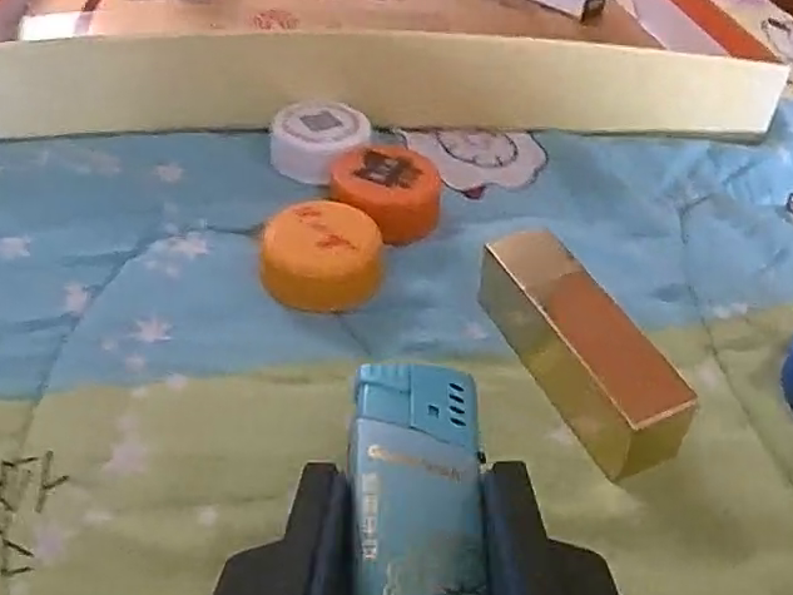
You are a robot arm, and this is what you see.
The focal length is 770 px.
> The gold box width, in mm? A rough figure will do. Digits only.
24
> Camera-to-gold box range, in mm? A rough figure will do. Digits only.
144
